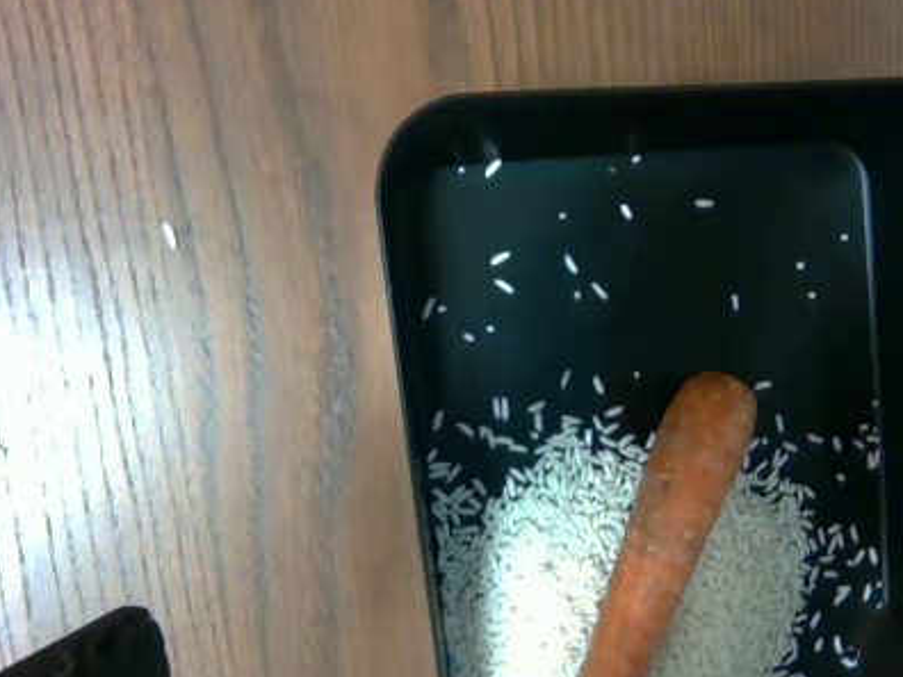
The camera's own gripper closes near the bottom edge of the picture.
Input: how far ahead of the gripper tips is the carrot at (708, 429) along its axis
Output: 0.123 m.
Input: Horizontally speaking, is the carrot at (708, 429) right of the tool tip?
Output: Yes.
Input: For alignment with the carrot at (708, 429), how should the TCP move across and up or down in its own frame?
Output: Right: 0.061 m, then down: 0.038 m.
